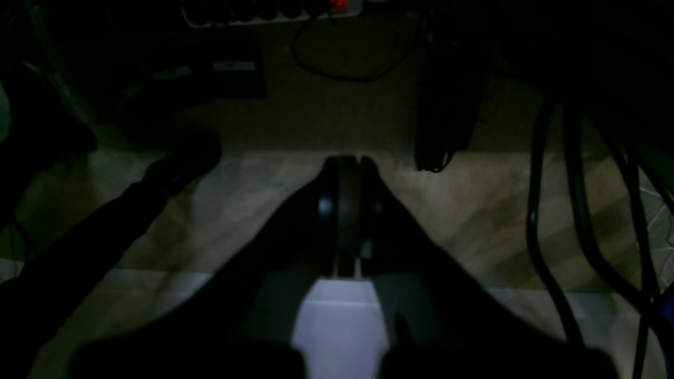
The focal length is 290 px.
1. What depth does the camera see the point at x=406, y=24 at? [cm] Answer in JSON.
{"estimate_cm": 54}
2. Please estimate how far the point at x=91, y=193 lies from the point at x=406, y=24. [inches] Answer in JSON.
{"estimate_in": 40}
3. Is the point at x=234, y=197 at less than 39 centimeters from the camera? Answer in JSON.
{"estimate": false}
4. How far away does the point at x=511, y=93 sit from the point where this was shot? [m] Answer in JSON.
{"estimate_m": 0.61}
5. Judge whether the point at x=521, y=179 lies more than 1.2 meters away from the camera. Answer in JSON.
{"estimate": false}
